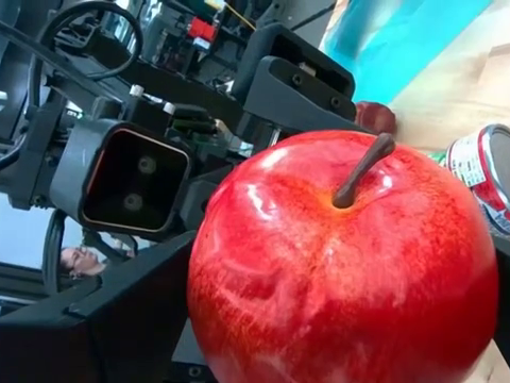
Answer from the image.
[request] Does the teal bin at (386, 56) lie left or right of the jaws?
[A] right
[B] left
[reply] [A] right
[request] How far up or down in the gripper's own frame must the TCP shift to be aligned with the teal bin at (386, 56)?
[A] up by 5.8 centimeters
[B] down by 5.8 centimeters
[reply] [A] up by 5.8 centimeters
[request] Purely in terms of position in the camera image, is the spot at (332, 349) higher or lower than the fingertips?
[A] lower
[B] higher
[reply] [A] lower
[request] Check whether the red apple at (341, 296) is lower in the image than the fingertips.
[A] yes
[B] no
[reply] [A] yes
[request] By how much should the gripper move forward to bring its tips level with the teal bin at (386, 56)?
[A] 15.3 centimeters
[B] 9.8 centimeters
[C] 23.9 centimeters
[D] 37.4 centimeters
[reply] [D] 37.4 centimeters
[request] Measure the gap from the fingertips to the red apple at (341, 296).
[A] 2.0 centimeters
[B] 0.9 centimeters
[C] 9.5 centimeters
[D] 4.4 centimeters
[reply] [D] 4.4 centimeters
